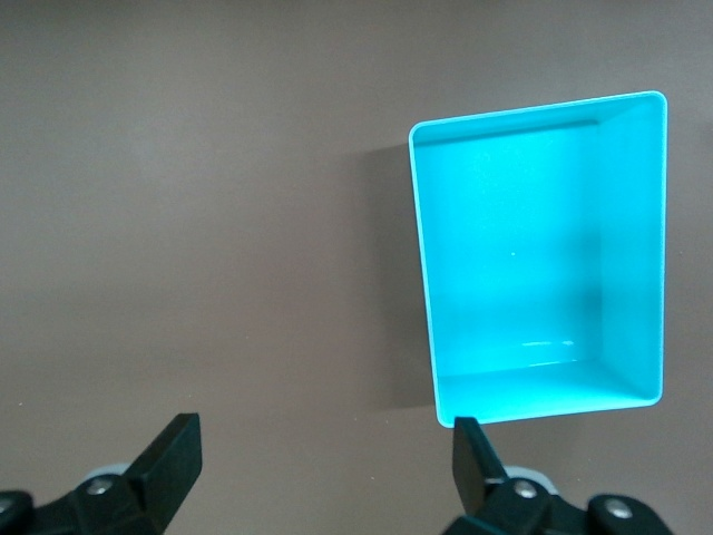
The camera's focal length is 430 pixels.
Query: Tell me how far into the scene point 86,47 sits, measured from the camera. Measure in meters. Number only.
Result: 0.491
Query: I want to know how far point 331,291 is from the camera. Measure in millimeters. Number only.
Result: 544
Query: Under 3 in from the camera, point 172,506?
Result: no
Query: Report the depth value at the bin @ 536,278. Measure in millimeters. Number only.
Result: 533
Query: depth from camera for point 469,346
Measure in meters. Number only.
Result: 0.553
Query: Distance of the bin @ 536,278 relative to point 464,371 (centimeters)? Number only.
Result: 15.1
